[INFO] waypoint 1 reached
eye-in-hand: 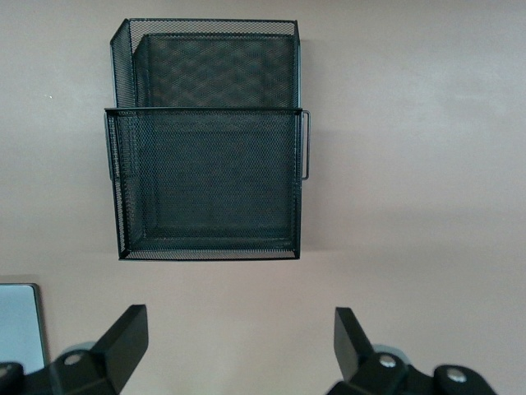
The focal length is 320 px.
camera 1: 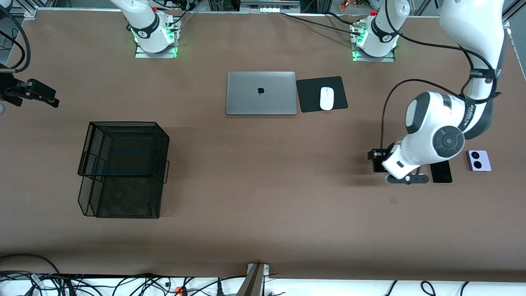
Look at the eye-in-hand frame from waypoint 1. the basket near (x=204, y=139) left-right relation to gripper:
left
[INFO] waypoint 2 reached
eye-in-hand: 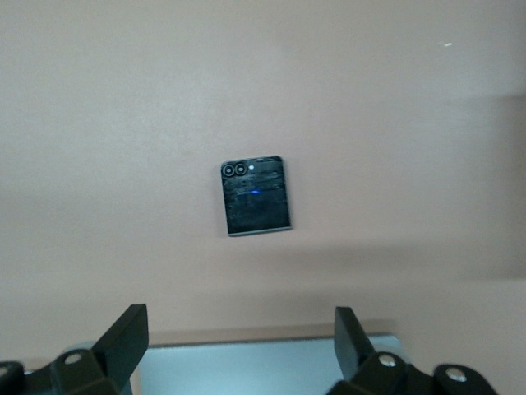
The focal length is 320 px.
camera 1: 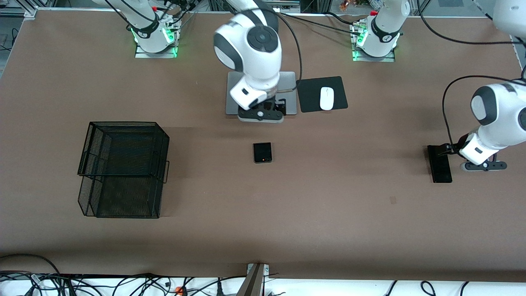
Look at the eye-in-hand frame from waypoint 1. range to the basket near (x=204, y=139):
540mm
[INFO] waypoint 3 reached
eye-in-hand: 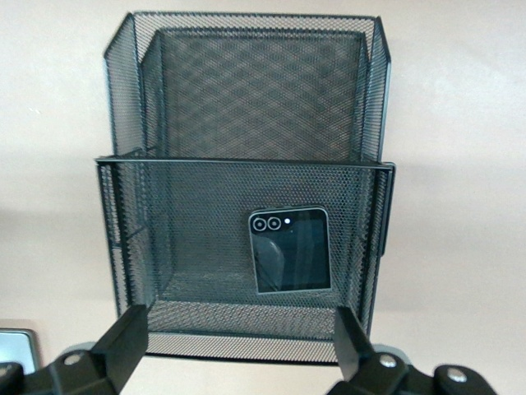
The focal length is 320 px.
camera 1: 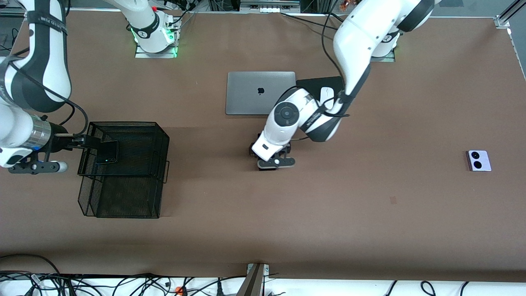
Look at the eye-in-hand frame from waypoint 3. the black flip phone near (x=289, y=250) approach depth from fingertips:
128mm
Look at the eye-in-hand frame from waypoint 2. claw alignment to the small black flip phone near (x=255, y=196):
right 2mm; up 40mm
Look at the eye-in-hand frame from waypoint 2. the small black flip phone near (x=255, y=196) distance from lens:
356mm
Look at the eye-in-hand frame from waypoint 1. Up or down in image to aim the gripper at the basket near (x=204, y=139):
up
